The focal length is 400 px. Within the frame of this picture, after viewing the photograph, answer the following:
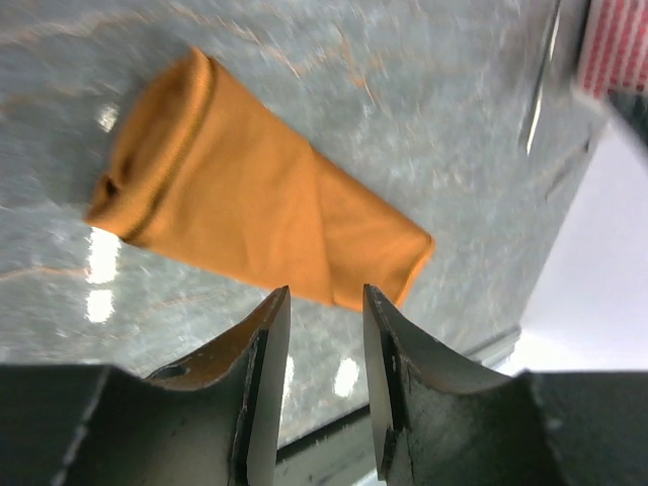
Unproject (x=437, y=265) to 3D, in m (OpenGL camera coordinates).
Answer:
(0.114, -0.022, -0.418)

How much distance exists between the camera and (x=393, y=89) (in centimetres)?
26.5

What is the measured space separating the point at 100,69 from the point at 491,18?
29.2cm

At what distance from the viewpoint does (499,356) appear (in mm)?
771

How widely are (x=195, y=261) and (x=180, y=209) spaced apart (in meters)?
0.031

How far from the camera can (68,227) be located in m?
0.161

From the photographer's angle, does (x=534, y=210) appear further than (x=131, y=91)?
Yes

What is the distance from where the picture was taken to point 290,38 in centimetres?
19.8

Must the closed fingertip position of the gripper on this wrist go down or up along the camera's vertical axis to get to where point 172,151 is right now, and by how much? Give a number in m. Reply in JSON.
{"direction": "up", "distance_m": 0.055}

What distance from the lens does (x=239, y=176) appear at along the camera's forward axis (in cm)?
19.4

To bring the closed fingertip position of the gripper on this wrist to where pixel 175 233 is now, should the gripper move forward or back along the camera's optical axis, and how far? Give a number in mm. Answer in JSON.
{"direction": "forward", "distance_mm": 29}

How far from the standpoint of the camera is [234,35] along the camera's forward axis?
0.584 ft

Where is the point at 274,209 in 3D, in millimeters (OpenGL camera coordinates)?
(-30, 19, -217)

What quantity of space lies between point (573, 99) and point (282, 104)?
0.469m

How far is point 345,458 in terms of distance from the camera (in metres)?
0.443

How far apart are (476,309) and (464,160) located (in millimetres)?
271

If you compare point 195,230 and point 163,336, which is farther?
point 163,336

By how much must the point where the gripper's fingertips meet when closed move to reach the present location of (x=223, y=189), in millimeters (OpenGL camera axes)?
(-49, 45, -41)

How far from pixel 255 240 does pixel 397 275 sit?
0.478 feet

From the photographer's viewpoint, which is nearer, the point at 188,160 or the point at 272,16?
the point at 188,160

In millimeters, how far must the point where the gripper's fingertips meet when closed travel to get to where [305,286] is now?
106

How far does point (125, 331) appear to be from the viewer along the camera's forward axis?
198 mm

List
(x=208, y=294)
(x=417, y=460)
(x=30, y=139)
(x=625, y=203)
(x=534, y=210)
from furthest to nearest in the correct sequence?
(x=625, y=203)
(x=534, y=210)
(x=208, y=294)
(x=30, y=139)
(x=417, y=460)

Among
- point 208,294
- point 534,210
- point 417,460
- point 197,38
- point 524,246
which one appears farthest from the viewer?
point 524,246

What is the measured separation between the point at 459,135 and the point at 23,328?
33.0 cm

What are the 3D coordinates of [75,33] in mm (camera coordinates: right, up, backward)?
(-90, 75, -139)

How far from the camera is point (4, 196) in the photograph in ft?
0.470
